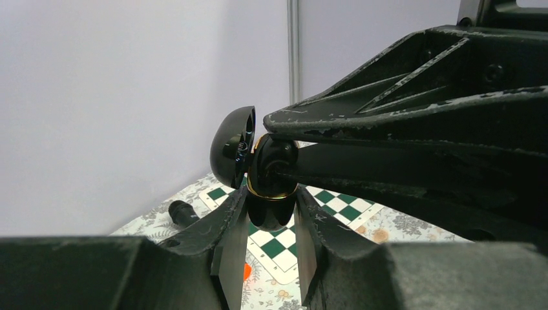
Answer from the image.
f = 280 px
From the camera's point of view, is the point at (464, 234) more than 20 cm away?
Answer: No
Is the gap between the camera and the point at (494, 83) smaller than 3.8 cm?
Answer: No
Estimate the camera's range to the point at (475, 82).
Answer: Roughly 9.9 cm
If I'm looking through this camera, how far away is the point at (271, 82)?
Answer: Roughly 87.3 cm
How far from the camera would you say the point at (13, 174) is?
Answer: Roughly 44.3 cm
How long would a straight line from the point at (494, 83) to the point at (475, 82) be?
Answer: Roughly 0.6 cm
